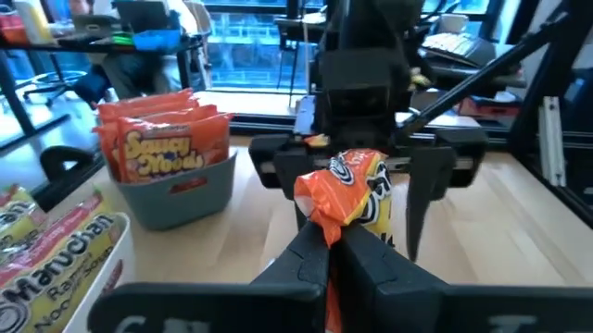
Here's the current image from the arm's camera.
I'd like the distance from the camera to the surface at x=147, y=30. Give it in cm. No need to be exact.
183 cm.
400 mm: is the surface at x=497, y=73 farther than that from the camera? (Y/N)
Y.
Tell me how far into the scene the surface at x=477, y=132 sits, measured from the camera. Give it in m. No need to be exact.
0.22 m.
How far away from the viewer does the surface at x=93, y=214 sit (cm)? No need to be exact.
23 cm.
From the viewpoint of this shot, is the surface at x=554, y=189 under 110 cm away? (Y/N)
Y.
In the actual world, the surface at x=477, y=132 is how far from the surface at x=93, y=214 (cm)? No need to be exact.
30 cm.
